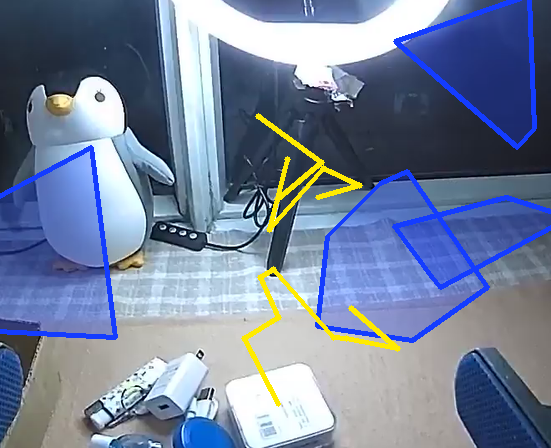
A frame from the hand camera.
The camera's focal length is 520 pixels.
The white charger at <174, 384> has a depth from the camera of 369 millimeters.
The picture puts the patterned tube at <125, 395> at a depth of 382 millimeters.
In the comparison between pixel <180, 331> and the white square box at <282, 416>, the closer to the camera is the white square box at <282, 416>.
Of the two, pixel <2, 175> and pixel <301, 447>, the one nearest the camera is pixel <301, 447>.
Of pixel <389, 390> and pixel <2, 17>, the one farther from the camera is pixel <2, 17>.
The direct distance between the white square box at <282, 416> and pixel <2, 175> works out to 483 millimeters.
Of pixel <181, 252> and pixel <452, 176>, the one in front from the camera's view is pixel <181, 252>.
